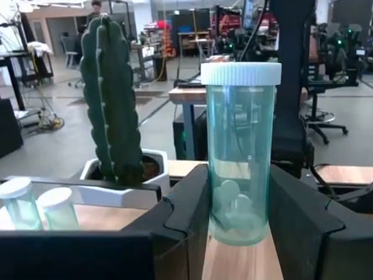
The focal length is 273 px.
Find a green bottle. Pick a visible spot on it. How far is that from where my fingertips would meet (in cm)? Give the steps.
Where the fingertips would meet: pixel (242, 178), depth ≈ 11.0 cm
Green bottle: pixel (239, 149), depth ≈ 9.0 cm
Ahead = object depth - fingertip depth = 9.0 - 11.0 = -2.0 cm
Right of the fingertips ≈ -0.3 cm
Down from the fingertips ≈ -1.3 cm
Total distance = √(ahead² + right² + down²) = √((-2.0)² + (-0.3)² + (-1.3)²) = 2.4 cm
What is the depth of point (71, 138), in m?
3.15
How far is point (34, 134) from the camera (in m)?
3.31
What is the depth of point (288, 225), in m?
0.08
